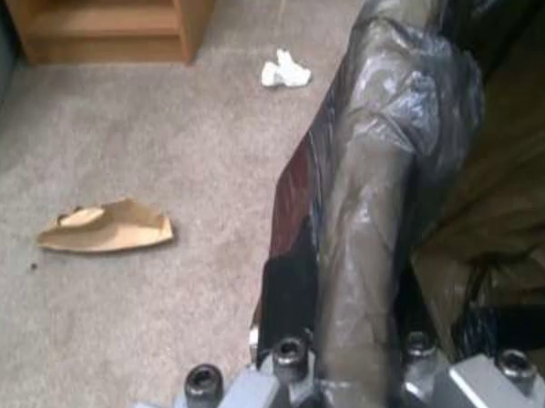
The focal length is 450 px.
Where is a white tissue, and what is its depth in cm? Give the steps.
Pixel: (292, 75)
Opposite edges: (263, 68), (304, 68)
Size in pixels = 304 - 263 = 41 px
Real size ≈ 9.1 cm
Distance = focal length * real size / size in pixels = 450 * 9.1 / 41 = 99.9 cm
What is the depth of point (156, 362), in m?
0.637
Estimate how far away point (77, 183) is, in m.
0.860
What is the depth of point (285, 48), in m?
1.064
